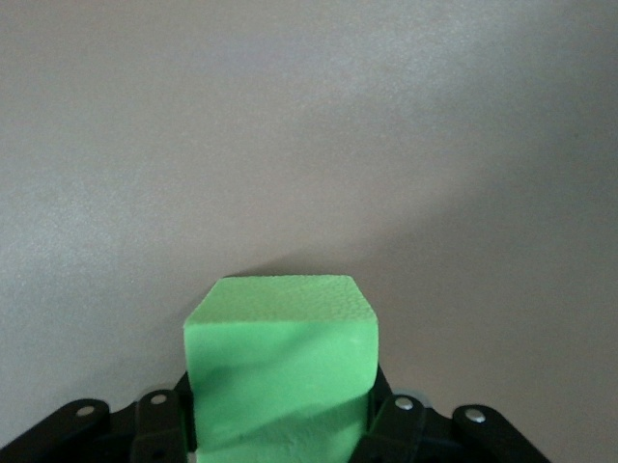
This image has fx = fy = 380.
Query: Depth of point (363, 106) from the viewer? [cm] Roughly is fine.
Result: 16cm
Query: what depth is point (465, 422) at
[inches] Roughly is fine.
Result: 4in
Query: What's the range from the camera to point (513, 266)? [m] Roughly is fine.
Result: 0.18m
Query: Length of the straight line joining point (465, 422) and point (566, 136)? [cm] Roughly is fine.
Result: 14cm
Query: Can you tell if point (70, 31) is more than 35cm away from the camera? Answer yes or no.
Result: no
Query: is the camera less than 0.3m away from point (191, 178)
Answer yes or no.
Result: yes
